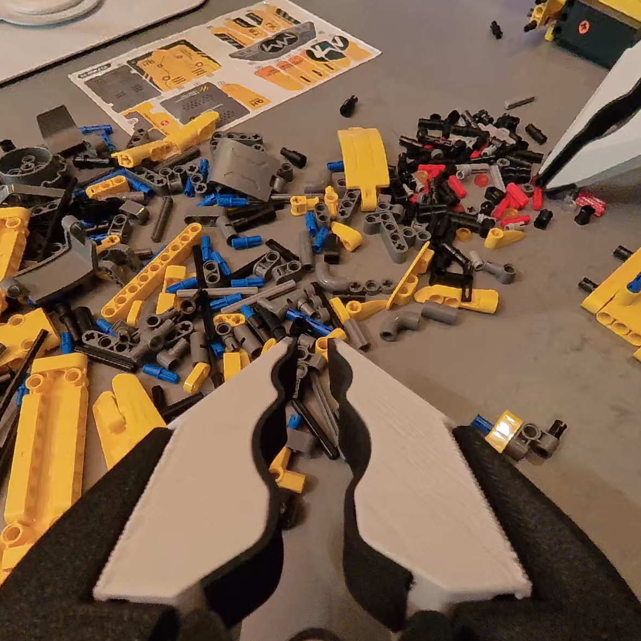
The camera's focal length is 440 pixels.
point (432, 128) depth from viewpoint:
30.6 centimetres
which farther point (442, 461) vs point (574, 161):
point (574, 161)
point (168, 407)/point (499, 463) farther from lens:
point (168, 407)
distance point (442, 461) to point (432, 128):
27.0 centimetres
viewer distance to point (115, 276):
21.9 centimetres
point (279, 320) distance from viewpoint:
21.0 centimetres
